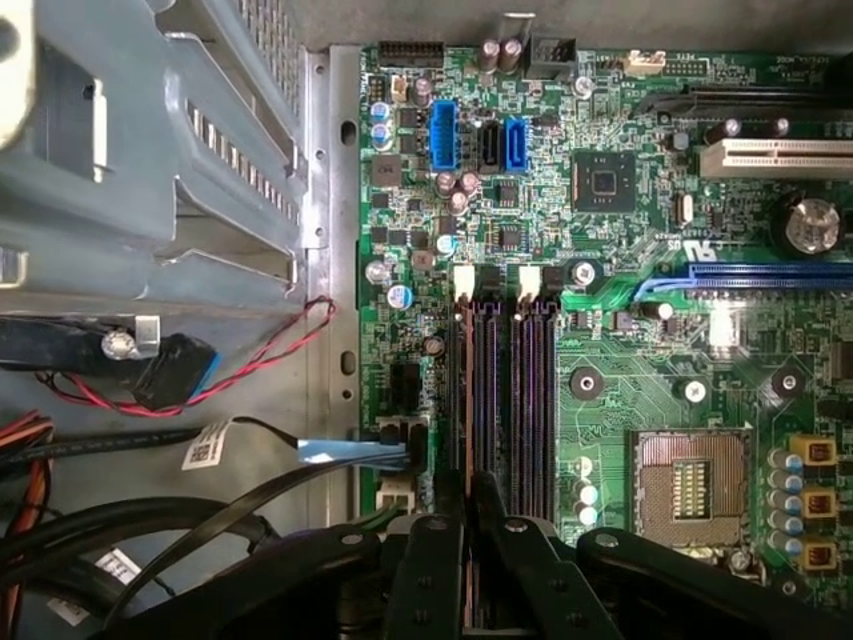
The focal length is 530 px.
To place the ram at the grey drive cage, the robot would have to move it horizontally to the left in the image.
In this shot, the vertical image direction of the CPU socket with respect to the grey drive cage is down.
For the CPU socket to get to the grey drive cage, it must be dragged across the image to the left.
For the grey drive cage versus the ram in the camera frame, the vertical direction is up.
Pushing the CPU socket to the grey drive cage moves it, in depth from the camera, closer
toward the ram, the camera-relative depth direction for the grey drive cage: farther
